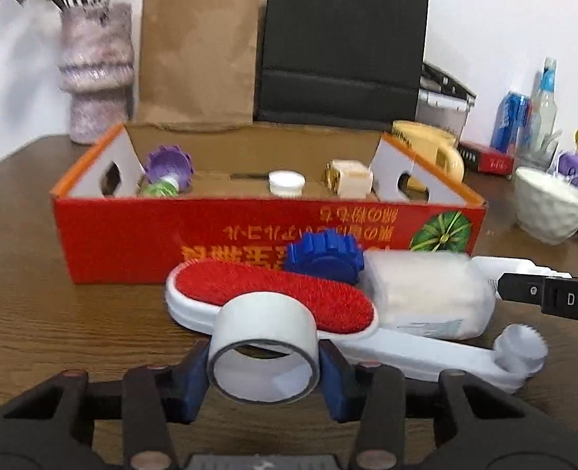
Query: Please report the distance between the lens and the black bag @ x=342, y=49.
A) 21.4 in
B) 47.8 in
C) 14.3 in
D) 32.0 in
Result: A
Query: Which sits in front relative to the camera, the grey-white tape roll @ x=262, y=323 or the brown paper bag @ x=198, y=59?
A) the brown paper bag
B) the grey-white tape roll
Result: B
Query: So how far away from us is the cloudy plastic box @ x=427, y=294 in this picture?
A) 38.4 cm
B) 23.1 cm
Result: B
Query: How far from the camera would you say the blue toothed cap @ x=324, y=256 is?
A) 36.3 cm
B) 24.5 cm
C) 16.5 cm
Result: B
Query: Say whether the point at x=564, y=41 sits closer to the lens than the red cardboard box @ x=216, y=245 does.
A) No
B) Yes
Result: A
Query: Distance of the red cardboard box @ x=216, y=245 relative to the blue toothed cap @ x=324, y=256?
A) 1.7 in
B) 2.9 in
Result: B
